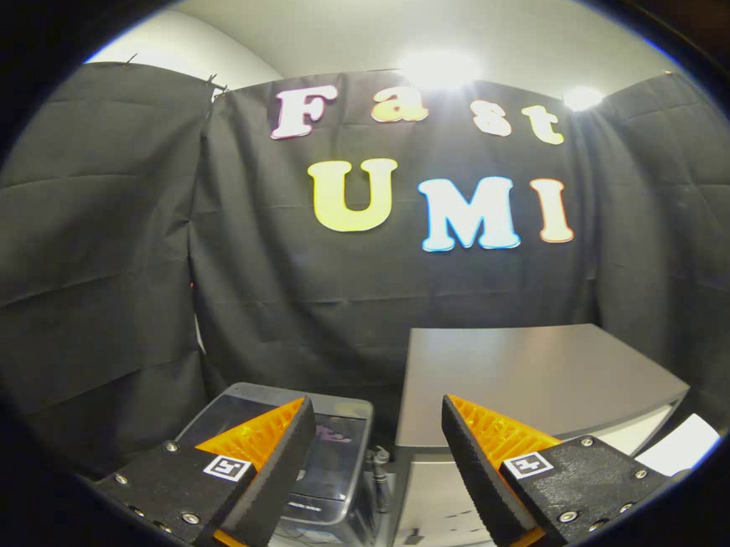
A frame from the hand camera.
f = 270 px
the grey cabinet located at (535,385) distance from viewpoint - 10 inches
the spot at pixel (394,402) depth estimate - 38 inches
closest between the spot at pixel (287,191) and the spot at pixel (173,323) - the spot at pixel (173,323)
the spot at pixel (354,257) z-depth - 39 inches
d(the grey cabinet located at (535,385), the spot at pixel (354,257)) - 31 inches
camera-to-spot at pixel (353,140) distance - 38 inches
the spot at pixel (184,304) depth - 34 inches
